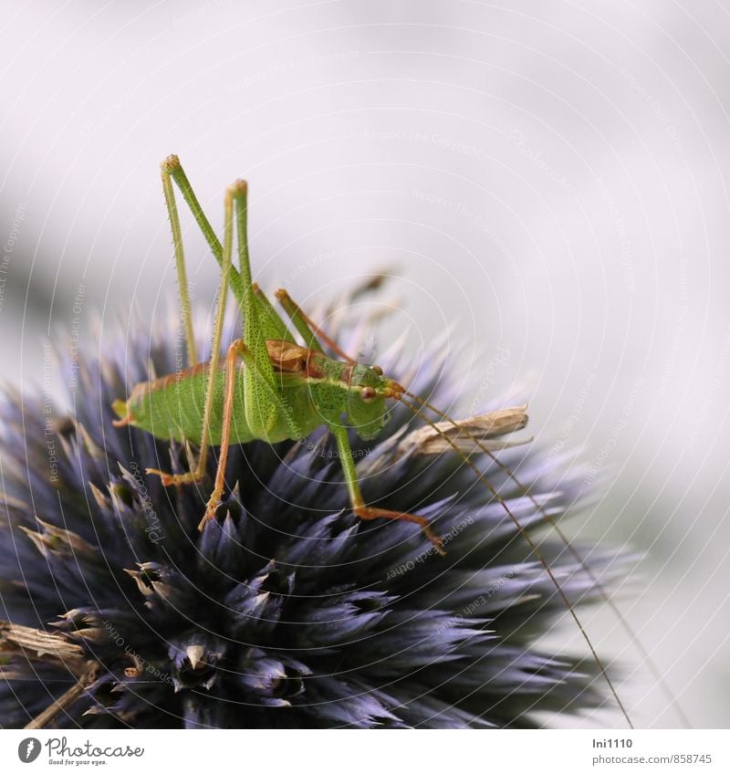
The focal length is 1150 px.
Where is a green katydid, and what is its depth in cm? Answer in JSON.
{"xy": [292, 389], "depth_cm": 6.5}
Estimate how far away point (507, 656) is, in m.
0.067
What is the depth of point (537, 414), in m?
0.079
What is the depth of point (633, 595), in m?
0.075
